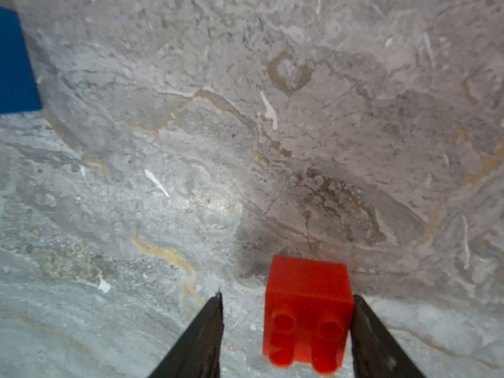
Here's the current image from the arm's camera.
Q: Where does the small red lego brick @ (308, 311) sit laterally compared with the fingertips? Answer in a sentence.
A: The left/right displacement of the small red lego brick @ (308, 311) relative to the tool tip is 7 mm right.
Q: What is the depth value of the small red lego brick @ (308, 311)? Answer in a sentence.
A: From the viewpoint of this photo, the small red lego brick @ (308, 311) is 85 mm away.
